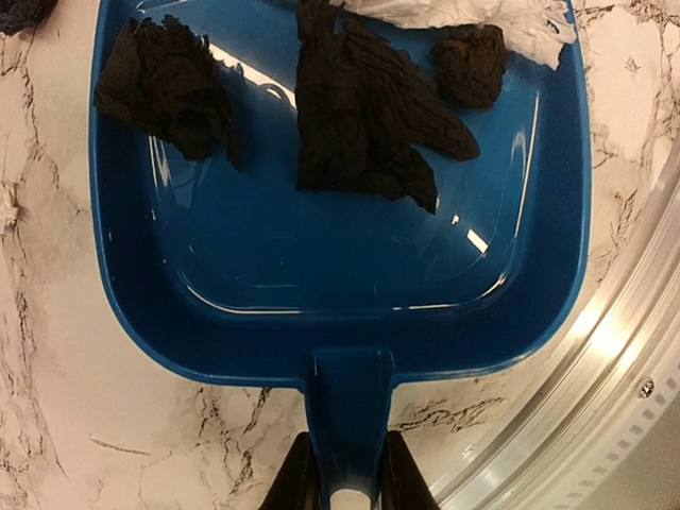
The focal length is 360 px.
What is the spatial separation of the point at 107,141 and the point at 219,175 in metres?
0.030

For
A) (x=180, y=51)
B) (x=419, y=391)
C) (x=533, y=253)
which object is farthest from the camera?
(x=419, y=391)

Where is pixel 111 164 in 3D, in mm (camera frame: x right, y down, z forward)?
(-55, -23, 69)

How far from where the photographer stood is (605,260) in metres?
0.104

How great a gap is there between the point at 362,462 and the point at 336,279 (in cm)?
4.8

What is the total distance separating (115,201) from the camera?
72 mm

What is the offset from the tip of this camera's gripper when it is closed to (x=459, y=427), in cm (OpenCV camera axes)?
(4.1, 0.8, 2.6)

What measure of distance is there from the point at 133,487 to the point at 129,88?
15.8 centimetres

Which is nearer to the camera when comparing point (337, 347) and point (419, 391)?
point (337, 347)

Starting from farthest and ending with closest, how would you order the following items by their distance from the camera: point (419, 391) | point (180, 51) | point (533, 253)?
1. point (419, 391)
2. point (533, 253)
3. point (180, 51)

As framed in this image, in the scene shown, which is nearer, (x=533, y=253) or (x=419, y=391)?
(x=533, y=253)

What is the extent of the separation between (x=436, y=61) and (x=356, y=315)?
0.069 metres

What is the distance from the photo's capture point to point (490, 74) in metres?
0.071

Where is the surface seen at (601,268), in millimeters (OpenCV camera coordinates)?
(90, 2, 105)

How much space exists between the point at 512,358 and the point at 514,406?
0.204ft

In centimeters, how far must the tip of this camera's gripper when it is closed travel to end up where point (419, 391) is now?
3.1

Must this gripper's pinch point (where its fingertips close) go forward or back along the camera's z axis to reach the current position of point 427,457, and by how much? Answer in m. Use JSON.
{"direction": "forward", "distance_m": 0.029}

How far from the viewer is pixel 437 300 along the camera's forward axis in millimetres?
96

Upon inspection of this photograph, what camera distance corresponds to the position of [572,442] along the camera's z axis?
0.438ft

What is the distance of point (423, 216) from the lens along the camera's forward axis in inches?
3.54

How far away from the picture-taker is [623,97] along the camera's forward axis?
87 mm

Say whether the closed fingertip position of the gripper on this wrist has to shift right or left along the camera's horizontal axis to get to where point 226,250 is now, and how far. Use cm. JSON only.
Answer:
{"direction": "left", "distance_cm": 3.2}

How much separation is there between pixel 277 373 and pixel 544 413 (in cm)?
11.5

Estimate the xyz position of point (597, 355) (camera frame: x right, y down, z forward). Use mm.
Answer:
(102, 38, 118)

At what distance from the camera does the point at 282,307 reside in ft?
0.311

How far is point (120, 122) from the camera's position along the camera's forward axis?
0.233 ft

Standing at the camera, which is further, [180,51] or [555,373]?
[555,373]
